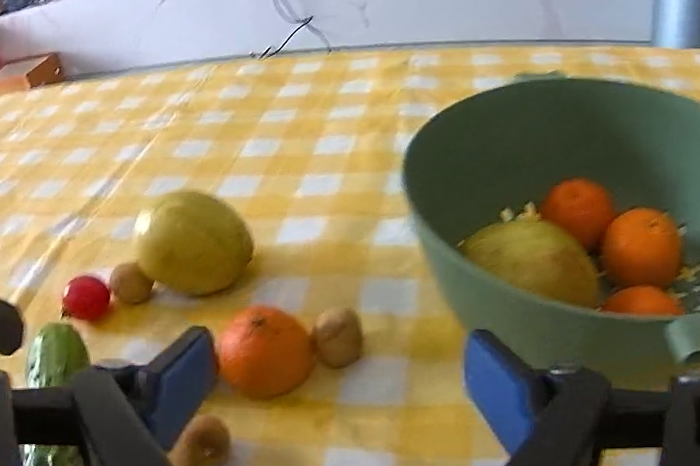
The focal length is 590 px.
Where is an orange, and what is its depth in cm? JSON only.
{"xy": [264, 348], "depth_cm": 25.3}
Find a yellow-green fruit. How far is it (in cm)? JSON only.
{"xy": [195, 247], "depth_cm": 30.3}
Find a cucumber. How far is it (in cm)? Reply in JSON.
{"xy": [57, 352], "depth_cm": 25.6}
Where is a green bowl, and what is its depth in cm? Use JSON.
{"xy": [494, 152], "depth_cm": 32.8}
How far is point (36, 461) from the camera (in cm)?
17.9
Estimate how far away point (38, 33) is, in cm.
194.7
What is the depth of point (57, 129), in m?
0.580
